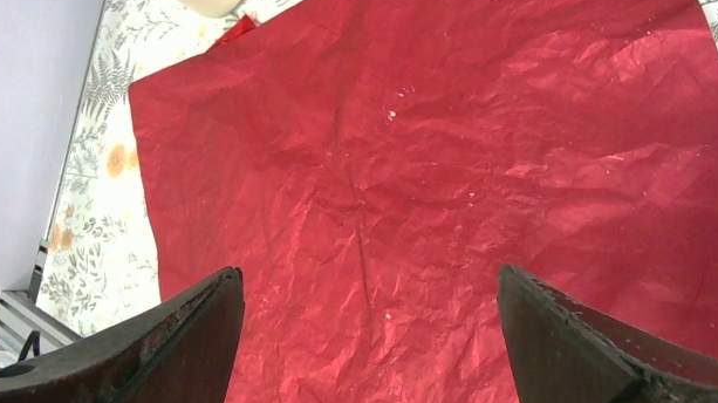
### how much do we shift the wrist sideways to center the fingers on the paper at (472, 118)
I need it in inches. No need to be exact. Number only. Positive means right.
3

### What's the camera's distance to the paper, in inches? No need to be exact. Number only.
15

